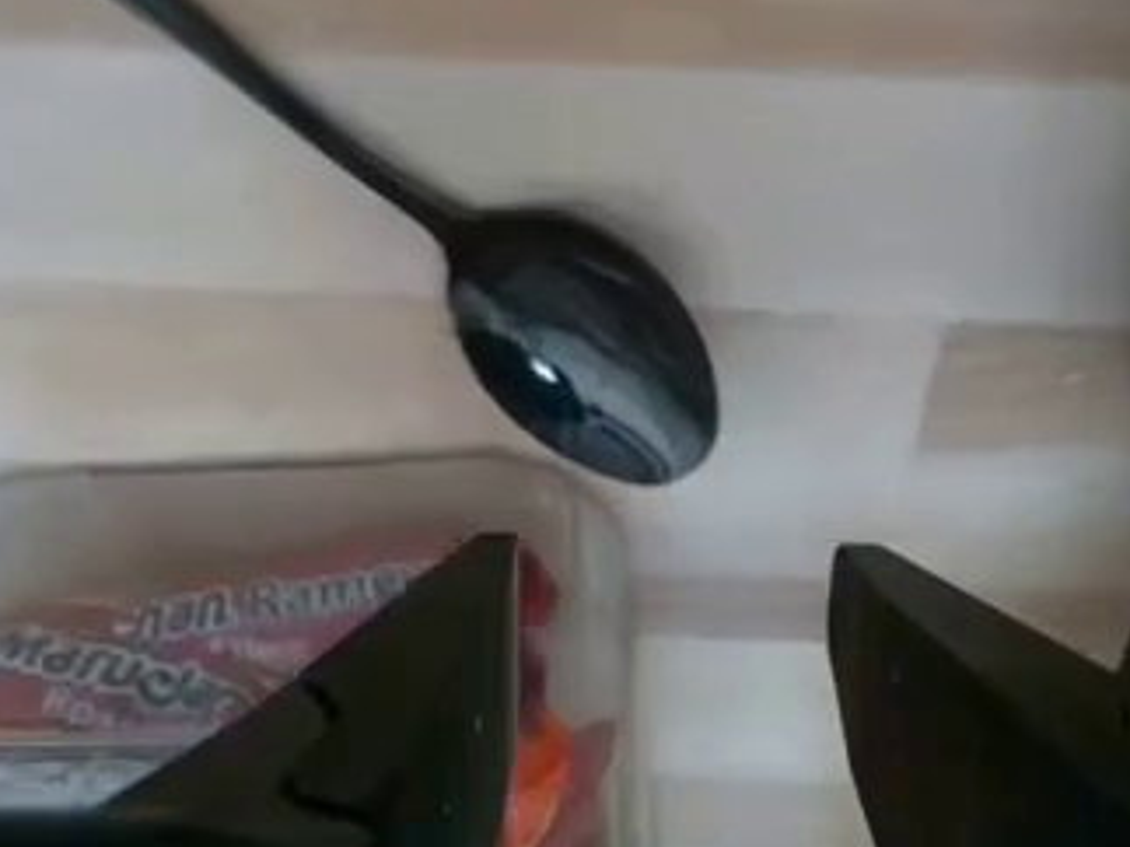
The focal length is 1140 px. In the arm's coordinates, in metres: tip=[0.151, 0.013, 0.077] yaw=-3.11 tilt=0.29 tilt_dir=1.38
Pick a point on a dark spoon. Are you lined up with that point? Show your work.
Dark spoon: pixel (582, 355)
Going straight down, the gripper lands at: (681, 167)
Gap right in the image ~ -0.015 m
Gap up in the image ~ -0.025 m
Image right, in the arm's axes = (cos(yaw), sin(yaw)) = (cos(-3.11), sin(-3.11)) = (-1.000, -0.032)
Image up, in the arm's axes = (-sin(yaw), cos(yaw)) = (0.032, -1.000)
Move = gap right * image right + gap up * image up = -0.015 * (-1.000, -0.032) + (-0.025) * (0.032, -1.000) = (0.014, 0.025) m
Goal = tip + move = (0.151, 0.013) + (0.014, 0.025) = (0.165, 0.038) m
Length of the move = sqrt(0.014**2 + 0.025**2) = 0.029 m
Lined up (within 0.02 m)? 0.029 >= 0.02, so no
